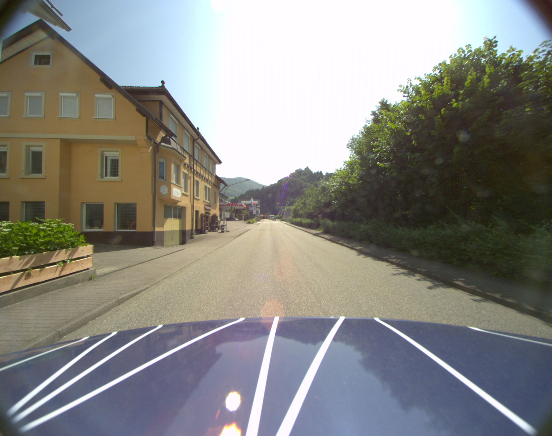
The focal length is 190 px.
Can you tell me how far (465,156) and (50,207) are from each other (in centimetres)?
1801

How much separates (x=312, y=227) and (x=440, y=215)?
19884 mm

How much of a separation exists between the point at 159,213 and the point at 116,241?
250 cm

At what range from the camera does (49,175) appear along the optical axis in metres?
9.81

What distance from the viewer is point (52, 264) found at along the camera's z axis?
3.91 metres

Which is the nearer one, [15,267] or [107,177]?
[15,267]

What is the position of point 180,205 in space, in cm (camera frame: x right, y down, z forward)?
(-700, -104, 1412)

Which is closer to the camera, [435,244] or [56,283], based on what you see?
[56,283]

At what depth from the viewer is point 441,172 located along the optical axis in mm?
7750

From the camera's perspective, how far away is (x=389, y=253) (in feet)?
29.1

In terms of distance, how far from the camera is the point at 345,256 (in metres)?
8.81

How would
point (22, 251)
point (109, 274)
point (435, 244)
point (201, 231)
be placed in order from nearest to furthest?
1. point (22, 251)
2. point (109, 274)
3. point (435, 244)
4. point (201, 231)

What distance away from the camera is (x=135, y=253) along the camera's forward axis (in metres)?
9.31

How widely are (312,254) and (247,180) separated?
883 inches

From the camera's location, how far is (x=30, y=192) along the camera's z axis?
9786 millimetres

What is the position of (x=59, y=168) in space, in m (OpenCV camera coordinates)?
(-11.13, -2.64, 9.92)

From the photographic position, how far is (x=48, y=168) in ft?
32.2

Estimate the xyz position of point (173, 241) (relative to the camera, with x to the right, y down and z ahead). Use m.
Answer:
(-7.30, 1.52, 13.73)

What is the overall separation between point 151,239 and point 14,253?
7.58m

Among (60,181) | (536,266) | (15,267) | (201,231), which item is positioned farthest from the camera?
(201,231)

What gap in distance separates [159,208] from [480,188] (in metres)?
15.2

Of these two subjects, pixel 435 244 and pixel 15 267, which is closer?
pixel 15 267

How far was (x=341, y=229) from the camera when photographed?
15476 millimetres
